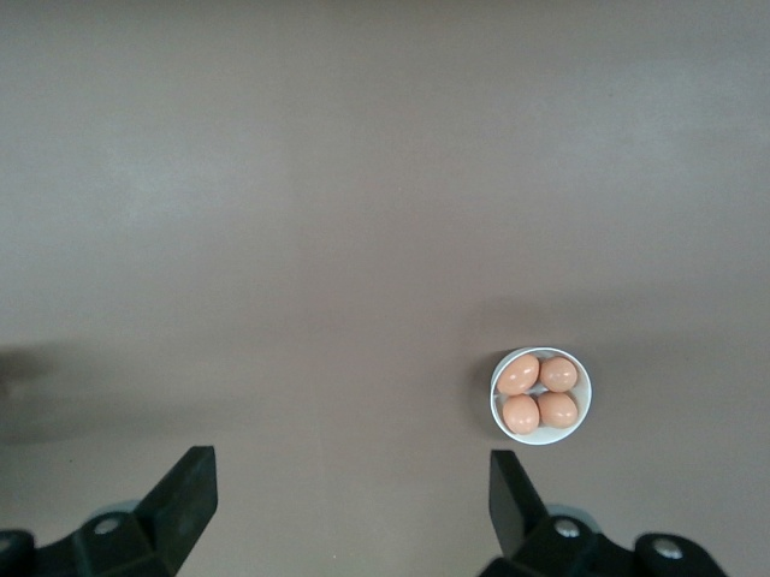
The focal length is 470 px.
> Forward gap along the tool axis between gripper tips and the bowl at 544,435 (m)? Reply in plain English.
Looking down the gripper's axis, the fingertips are behind the bowl at 544,435 by 0.365m.
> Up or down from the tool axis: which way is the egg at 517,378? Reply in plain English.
In the gripper's frame, the vertical direction toward the egg at 517,378 is down.
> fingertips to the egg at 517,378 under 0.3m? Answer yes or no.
No.
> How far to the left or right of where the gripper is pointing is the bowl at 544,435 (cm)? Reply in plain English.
The left-right offset of the bowl at 544,435 with respect to the end effector is 19.9cm to the right.
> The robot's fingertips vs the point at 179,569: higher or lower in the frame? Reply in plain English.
In the frame, the robot's fingertips appear higher than the point at 179,569.
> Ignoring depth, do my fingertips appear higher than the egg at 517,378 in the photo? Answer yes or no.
No.
